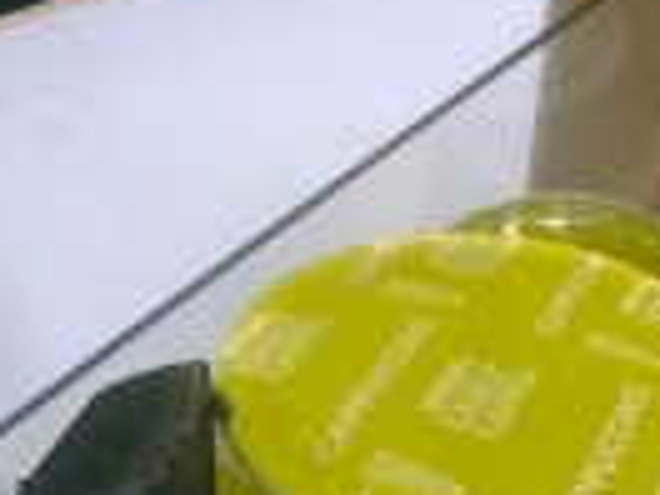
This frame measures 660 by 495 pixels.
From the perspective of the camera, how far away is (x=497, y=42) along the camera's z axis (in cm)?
45.0

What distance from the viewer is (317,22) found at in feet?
1.489

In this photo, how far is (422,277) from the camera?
0.109 m

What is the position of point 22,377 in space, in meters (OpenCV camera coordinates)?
(-0.085, 0.037, 0.307)

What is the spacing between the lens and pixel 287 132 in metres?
0.398

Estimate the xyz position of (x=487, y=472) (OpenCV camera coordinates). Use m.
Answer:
(0.013, 0.018, 0.086)

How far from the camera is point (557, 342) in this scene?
97mm

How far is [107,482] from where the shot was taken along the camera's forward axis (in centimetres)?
7.6

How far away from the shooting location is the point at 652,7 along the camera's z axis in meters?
0.155

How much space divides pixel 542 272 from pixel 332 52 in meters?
0.340

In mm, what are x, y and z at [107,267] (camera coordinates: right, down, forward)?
(-68, 7, 342)

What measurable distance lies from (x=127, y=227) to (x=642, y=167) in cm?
21.9

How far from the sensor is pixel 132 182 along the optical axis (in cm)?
37.3

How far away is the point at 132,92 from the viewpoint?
412 mm
